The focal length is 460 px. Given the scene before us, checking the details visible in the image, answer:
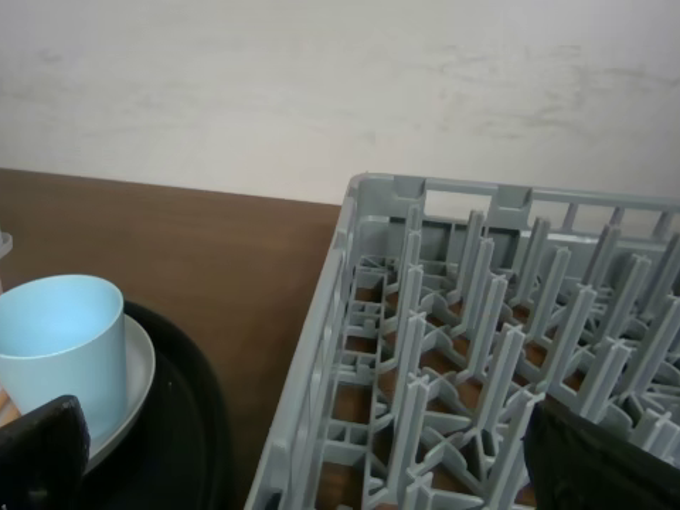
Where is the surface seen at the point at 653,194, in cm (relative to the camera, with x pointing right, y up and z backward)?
(37.0, 7.1, -57.2)

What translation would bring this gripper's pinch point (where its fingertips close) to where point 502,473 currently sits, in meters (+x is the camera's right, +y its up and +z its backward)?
(0.089, -0.076, -0.143)

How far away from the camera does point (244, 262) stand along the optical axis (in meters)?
0.489

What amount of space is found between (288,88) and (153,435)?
0.441 meters

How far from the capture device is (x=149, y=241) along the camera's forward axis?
51.8cm

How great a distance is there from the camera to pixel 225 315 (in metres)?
0.407

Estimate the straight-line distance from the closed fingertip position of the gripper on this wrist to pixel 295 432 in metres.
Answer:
0.096

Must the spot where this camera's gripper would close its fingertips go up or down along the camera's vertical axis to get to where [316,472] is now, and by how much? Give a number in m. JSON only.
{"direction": "down", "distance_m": 0.089}

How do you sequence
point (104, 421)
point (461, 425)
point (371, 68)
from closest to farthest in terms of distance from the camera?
point (104, 421) < point (461, 425) < point (371, 68)

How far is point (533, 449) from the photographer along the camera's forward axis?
0.095m

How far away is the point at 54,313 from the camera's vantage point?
274 millimetres

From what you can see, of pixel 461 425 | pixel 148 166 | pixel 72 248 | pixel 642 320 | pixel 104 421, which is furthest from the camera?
pixel 148 166

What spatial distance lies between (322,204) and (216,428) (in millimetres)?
402

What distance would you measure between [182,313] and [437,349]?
222mm

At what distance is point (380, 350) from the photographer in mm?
354

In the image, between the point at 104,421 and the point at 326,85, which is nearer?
the point at 104,421

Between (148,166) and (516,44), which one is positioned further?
(148,166)

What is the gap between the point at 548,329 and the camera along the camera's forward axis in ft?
1.293

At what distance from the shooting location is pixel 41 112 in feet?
2.113

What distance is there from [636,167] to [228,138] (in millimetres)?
504

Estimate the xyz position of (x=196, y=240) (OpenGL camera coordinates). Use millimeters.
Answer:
(-169, 17, -528)

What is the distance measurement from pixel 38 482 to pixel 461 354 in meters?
0.324

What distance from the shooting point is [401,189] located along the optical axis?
0.443 m

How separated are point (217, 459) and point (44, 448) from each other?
0.199 m

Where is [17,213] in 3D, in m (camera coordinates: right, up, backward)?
(-0.419, 0.054, -0.562)

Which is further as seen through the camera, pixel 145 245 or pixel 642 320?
pixel 145 245

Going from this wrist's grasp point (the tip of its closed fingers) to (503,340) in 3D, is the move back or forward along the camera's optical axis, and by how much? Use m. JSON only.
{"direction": "forward", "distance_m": 0.166}
